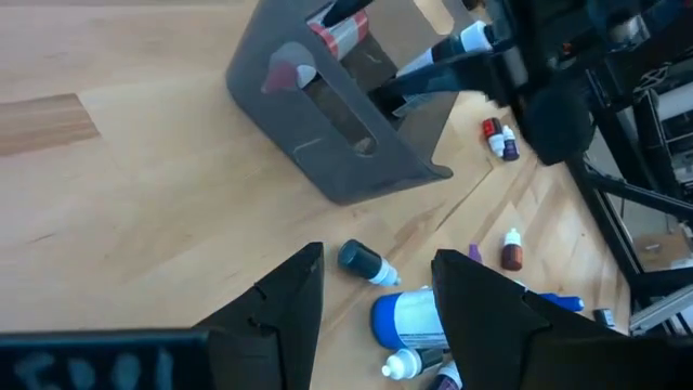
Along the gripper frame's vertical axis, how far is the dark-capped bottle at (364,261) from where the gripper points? 2.3 in down
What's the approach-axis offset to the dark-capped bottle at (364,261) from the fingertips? 3.9 in
